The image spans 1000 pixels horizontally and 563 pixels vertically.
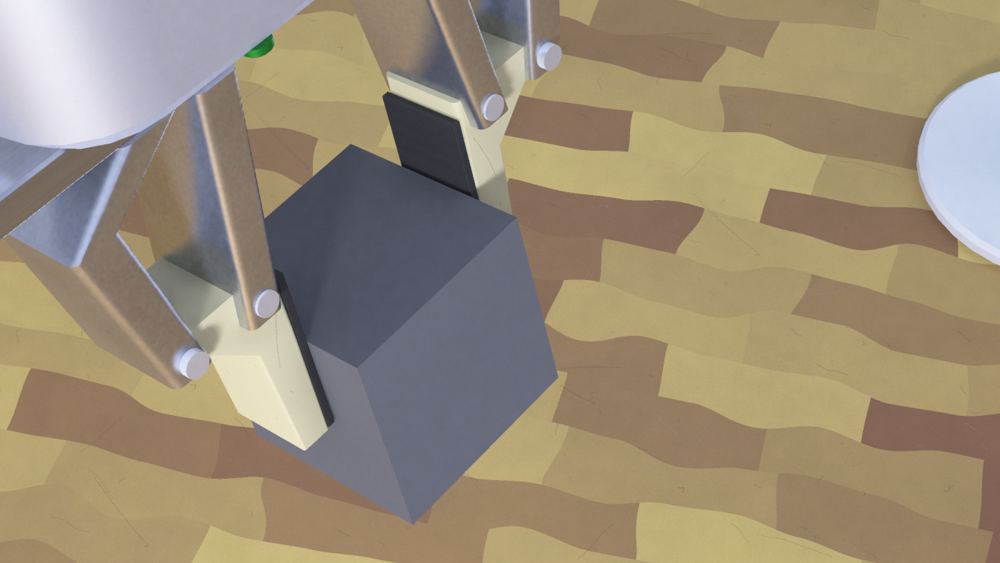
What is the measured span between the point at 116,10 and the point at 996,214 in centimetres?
60.3

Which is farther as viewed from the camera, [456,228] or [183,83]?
[456,228]

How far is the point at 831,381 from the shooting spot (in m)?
0.768

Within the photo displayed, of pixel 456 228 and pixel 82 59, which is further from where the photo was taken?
pixel 456 228

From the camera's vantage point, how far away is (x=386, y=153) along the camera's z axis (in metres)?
0.841

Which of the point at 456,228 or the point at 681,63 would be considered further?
the point at 681,63

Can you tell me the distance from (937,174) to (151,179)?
561mm

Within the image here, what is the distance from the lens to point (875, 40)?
2.896 ft

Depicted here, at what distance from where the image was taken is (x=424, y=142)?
347mm

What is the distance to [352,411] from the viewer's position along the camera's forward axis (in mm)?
335

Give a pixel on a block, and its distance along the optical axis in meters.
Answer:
(408, 326), 0.329 meters

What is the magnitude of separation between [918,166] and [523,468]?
0.702ft

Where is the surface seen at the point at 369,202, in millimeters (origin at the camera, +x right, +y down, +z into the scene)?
(-22, -13, 350)

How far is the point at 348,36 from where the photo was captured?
0.885 m

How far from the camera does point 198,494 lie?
0.737m

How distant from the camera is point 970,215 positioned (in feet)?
2.655

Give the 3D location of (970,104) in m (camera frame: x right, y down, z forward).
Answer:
(0.193, -0.073, 0.847)
